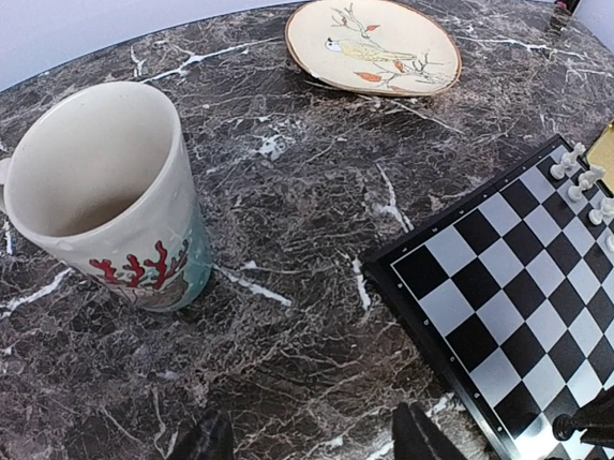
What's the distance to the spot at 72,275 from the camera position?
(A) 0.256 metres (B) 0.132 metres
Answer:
(A)
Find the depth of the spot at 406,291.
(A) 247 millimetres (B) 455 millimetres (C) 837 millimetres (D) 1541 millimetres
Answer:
(A)
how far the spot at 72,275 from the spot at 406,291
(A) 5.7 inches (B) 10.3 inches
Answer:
(B)
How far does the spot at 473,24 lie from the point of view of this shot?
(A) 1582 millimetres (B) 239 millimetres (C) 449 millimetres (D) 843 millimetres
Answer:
(C)
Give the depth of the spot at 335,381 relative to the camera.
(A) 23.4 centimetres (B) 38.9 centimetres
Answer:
(A)
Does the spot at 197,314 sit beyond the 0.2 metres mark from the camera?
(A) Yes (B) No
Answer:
(A)
